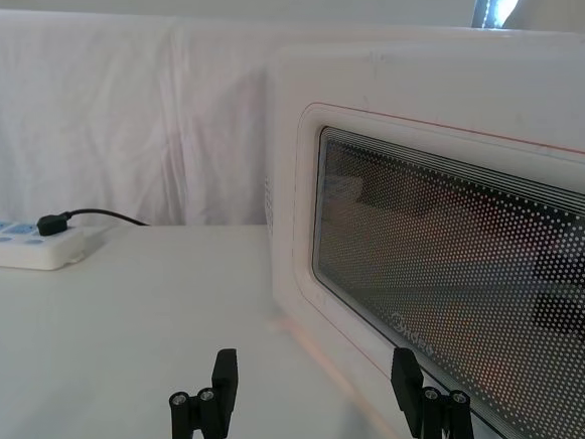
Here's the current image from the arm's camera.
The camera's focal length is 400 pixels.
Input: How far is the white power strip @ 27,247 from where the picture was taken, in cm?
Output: Close to 47.8 centimetres.
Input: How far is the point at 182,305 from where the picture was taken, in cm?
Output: Close to 42.1 centimetres.
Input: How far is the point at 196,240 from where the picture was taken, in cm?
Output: Close to 57.6 centimetres.
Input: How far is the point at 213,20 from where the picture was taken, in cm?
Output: Close to 60.6 centimetres.
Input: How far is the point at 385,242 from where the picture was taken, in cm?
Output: Close to 25.0 centimetres.
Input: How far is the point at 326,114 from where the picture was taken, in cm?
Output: Close to 28.0 centimetres.
